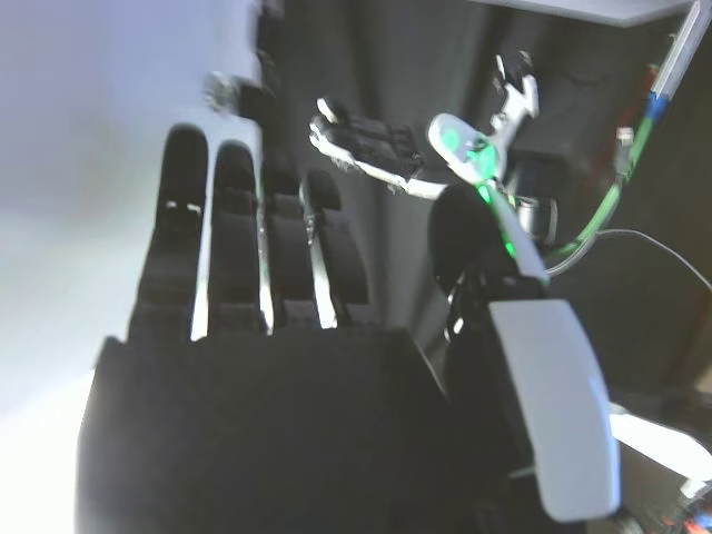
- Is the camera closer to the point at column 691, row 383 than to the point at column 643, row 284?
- no
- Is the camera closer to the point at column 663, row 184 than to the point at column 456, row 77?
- no
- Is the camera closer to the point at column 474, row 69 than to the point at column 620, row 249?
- yes
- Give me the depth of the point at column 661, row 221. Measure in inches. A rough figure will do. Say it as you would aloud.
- twenty-nine inches
